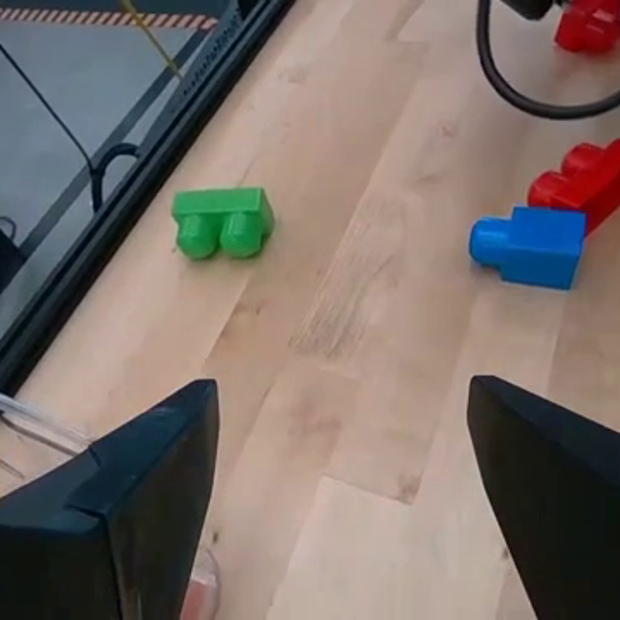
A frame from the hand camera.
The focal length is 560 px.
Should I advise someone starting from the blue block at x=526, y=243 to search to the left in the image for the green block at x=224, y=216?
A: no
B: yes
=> B
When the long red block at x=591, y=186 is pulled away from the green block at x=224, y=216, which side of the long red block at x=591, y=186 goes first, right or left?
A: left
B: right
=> B
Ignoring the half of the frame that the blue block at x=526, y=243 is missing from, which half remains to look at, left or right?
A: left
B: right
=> B
